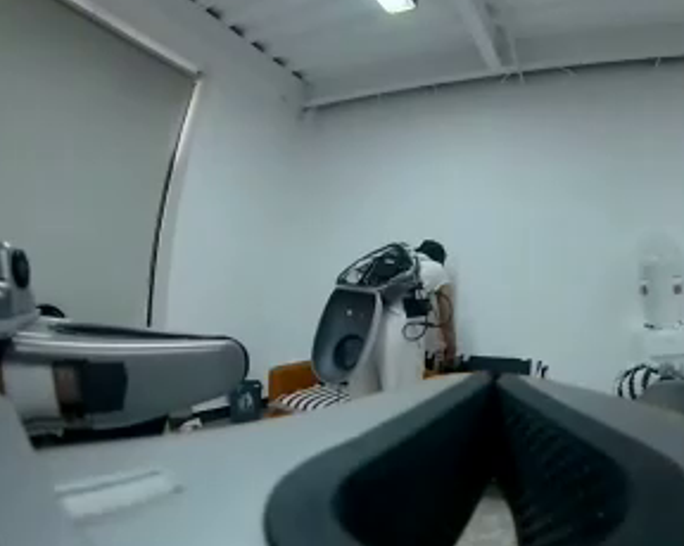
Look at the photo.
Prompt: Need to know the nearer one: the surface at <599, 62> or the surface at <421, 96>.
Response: The surface at <599, 62>.

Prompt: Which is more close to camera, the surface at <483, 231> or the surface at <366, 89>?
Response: The surface at <483, 231>.

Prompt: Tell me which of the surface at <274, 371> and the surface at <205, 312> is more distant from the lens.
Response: The surface at <205, 312>.

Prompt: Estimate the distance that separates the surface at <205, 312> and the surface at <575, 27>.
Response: About 3.40 m.

